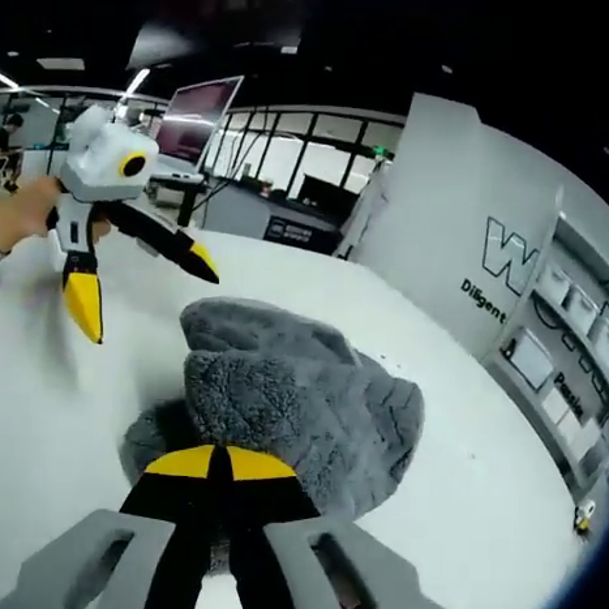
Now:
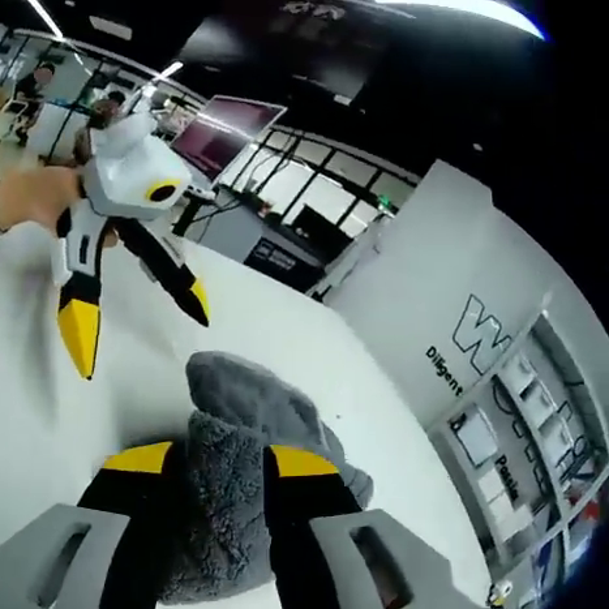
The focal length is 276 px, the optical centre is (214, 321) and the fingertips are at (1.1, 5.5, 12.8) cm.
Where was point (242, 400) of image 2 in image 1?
[237, 332]
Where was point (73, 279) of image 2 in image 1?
[69, 259]
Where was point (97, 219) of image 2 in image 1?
[81, 207]
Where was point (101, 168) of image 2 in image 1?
[72, 162]
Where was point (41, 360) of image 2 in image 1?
[58, 351]
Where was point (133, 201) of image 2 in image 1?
[109, 181]
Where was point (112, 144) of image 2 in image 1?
[76, 137]
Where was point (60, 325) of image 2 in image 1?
[67, 306]
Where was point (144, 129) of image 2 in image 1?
[101, 119]
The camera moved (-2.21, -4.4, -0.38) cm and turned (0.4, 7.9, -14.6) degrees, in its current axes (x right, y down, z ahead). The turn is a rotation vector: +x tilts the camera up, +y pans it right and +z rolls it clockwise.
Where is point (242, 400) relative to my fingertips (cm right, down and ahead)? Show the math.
Same point in image 1: (237, 332)
Lens distortion: small
With the camera's turn undone = (237, 332) rotated by (-0.4, -7.9, 14.6) degrees = (196, 335)
Shift in y = 335 - 400 = -65 px
Pixels from centre = 335 - 321 = 14 px
Depth = (focal length * move down - pixels from centre * move ahead) / shift = (276 * (-4.4) - 14 * (-0.38)) / (-65) = (-1214.4 - (-5.32)) / (-65) = -1209.08 / (-65) = 18.6 cm
Right of the camera: about 2.0 cm
Down from the camera: about 5.5 cm
From the fingertips = (right, down, depth) - fingertips = (2.0, 5.5, 18.6) - (1.1, 5.5, 12.8) = (0.9, 0.0, 5.8) cm
Between the fingers? no
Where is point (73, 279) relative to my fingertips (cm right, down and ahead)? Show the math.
Same point in image 1: (69, 259)
Lens distortion: too large to triangulate
Depth: about 17.9 cm
Right of the camera: about -10.1 cm
Down from the camera: about -3.0 cm
From the fingertips = (right, down, depth) - fingertips = (-10.1, -3.0, 17.9) - (1.1, 5.5, 12.8) = (-11.2, -8.5, 5.1) cm
Between the fingers? no
